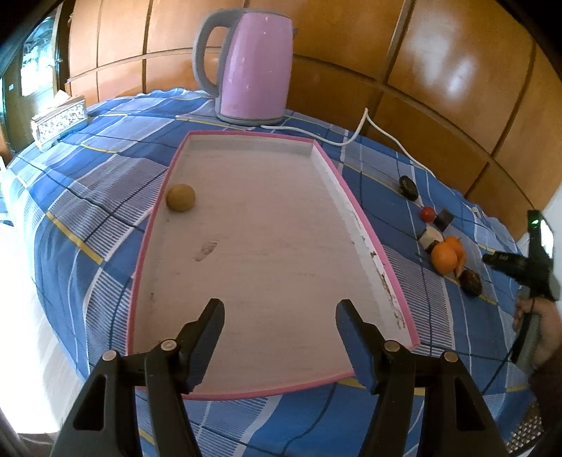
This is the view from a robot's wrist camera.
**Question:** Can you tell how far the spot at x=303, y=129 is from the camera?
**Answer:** 39.7 centimeters

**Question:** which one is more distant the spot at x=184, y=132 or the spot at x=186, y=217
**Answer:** the spot at x=184, y=132

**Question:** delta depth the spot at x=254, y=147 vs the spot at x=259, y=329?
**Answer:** 14.8 centimeters

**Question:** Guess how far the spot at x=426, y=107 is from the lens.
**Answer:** 36.0 centimeters

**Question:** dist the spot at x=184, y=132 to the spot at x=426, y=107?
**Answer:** 55.6 centimeters

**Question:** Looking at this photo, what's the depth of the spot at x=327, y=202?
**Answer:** 24.4 centimeters

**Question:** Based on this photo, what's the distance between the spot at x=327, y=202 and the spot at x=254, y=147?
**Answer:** 13.7 centimeters

